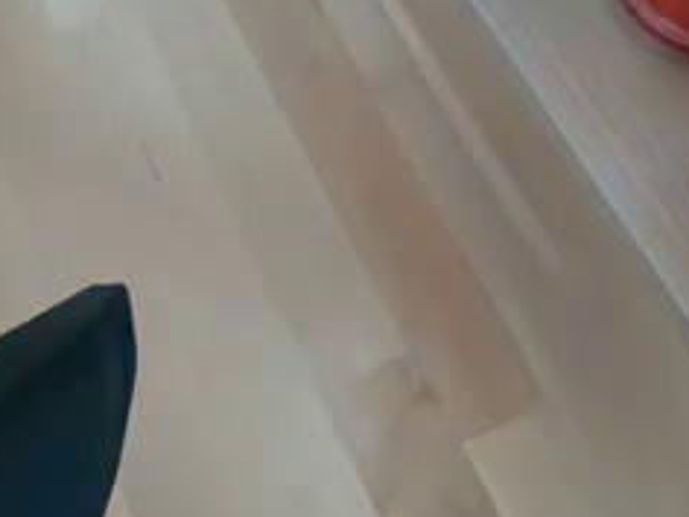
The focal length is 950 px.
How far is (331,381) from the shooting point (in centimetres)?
43.7

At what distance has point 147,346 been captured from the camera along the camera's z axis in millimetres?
434

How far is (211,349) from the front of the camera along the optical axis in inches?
17.20

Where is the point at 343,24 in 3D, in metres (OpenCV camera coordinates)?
(-0.001, -0.132, 0.528)

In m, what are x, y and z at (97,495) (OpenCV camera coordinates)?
(-0.024, 0.023, 0.096)

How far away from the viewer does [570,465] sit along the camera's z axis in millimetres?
433

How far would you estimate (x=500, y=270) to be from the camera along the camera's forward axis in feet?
1.545

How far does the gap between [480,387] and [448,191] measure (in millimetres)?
104

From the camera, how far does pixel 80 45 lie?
0.502 m

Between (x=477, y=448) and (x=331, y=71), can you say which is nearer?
(x=477, y=448)

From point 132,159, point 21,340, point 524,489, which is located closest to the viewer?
point 21,340

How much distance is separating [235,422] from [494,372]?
0.121m

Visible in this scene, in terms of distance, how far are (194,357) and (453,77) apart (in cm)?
21.1

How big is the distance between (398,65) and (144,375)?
8.57 inches

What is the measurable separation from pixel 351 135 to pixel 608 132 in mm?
185

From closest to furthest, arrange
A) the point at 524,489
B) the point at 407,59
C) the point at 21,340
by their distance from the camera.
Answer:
the point at 21,340 → the point at 524,489 → the point at 407,59

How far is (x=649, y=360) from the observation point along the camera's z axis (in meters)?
0.459

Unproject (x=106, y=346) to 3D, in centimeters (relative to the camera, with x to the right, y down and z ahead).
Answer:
(-2.3, 0.8, 9.5)

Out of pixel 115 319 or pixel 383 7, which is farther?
pixel 383 7

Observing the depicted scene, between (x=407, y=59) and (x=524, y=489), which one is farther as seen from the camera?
(x=407, y=59)

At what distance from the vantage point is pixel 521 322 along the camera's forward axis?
0.460 meters

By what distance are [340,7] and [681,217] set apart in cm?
27.4

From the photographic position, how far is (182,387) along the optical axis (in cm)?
42.8
